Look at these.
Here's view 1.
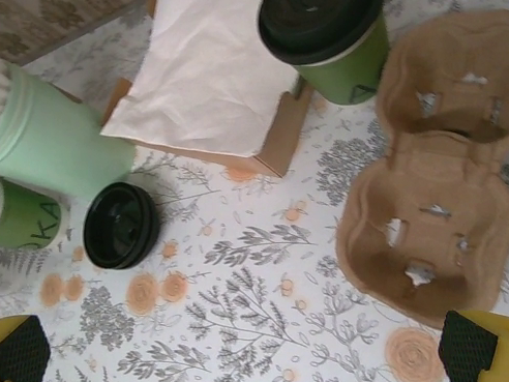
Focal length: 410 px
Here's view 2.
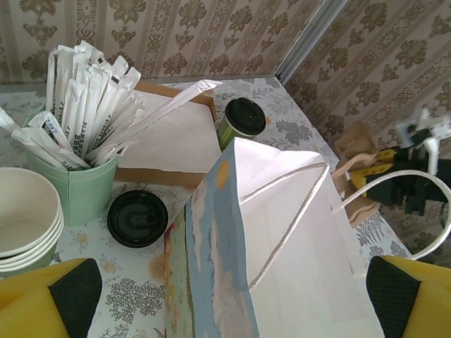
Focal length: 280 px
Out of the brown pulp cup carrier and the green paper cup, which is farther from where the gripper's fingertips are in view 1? green paper cup
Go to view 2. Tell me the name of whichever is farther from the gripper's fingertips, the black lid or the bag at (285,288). black lid
